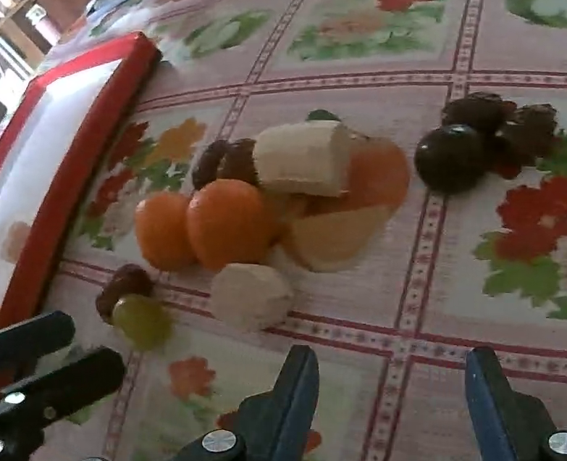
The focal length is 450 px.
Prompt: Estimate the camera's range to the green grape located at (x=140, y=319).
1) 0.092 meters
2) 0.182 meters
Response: 2)

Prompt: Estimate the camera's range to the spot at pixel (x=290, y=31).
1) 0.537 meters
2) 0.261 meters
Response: 2)

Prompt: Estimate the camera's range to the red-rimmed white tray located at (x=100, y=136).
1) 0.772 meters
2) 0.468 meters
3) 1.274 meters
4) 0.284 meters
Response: 4)

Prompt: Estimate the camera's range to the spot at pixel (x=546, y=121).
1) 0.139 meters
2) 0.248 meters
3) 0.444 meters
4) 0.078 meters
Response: 1)

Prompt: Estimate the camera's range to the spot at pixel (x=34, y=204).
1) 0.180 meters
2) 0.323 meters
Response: 2)

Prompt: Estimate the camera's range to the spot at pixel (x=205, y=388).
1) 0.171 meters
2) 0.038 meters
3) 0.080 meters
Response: 1)

